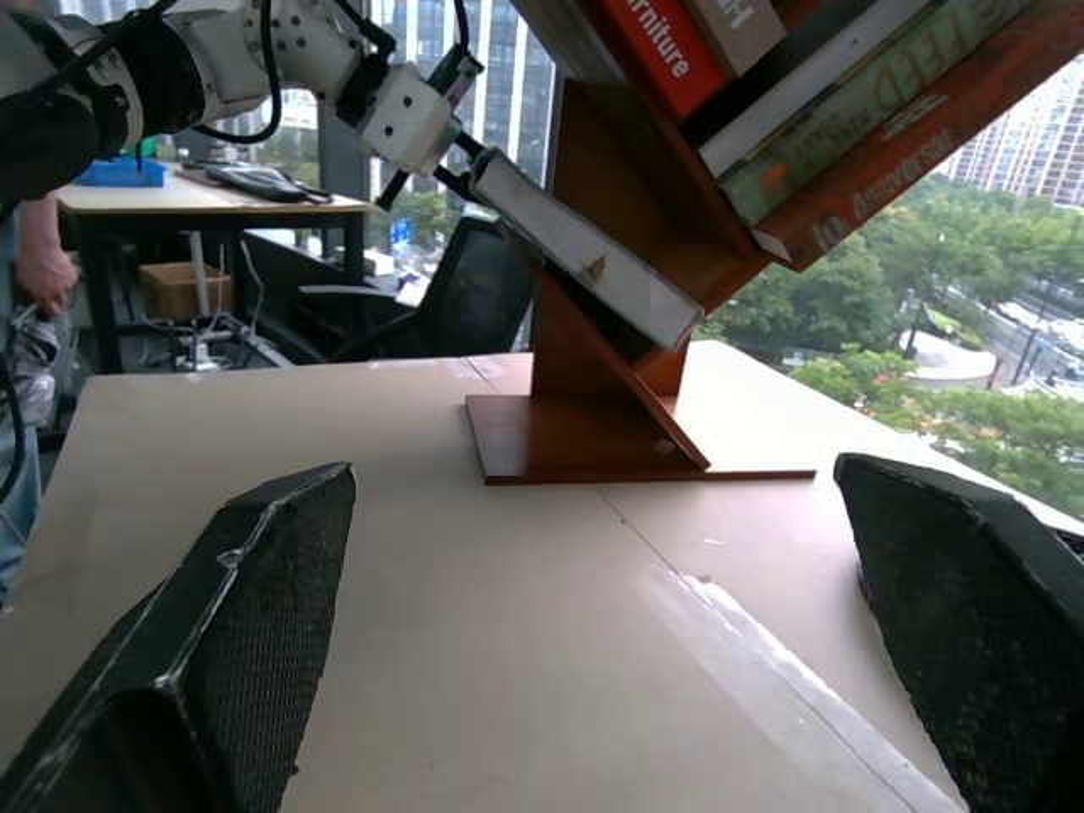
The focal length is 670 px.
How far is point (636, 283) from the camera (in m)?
0.48
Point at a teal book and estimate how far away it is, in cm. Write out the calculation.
Position in the image: (945, 34)
Endpoints: (855, 70), (890, 113)
Apparent size = √((890 - 855)² + (113 - 70)²) = 55 px
Actual size ≈ 3.7 cm
Depth = focal length · actual size / apparent size = 670 · 3.7 / 55 = 45.1 cm
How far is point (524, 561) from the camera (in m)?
0.43
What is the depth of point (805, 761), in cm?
30.4
